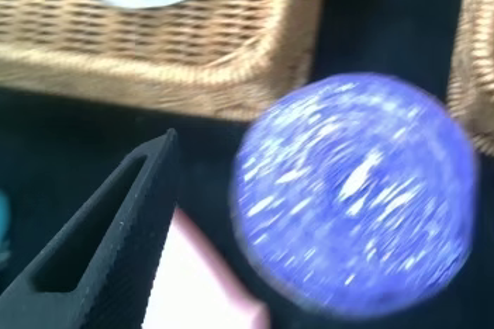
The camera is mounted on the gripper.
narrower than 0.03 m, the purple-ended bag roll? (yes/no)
No.
